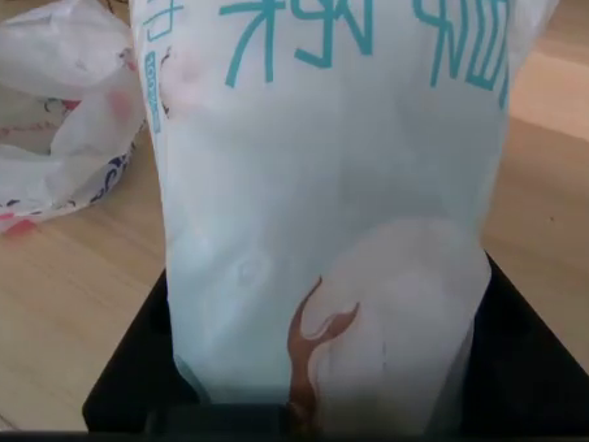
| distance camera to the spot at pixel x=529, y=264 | 29.3cm |
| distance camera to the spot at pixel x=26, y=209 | 24.9cm |
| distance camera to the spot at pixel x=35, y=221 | 28.5cm |
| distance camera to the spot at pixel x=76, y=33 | 40.3cm |
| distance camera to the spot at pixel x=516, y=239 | 31.0cm |
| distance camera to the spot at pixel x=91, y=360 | 21.1cm |
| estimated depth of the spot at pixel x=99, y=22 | 41.5cm |
